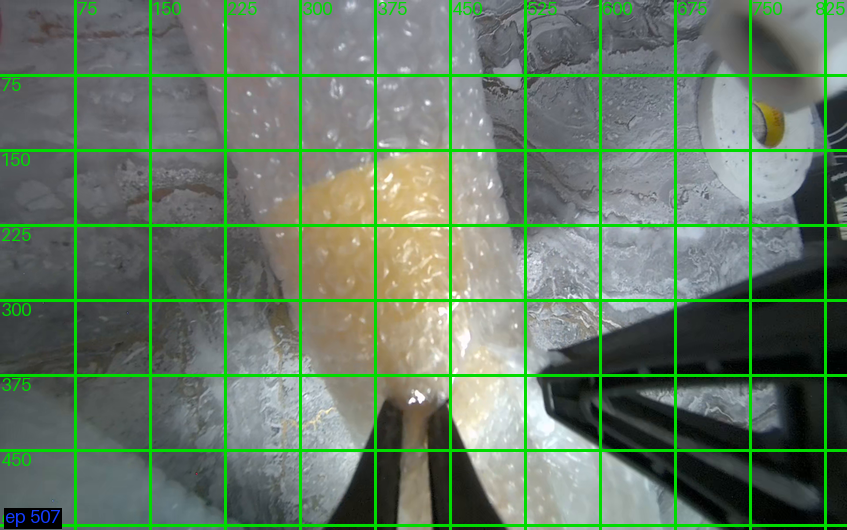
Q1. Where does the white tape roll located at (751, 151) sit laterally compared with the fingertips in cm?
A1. right 26.3cm

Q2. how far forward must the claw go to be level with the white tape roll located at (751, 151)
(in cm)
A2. approx. 18.0cm

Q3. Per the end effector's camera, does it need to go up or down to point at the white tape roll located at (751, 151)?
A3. up

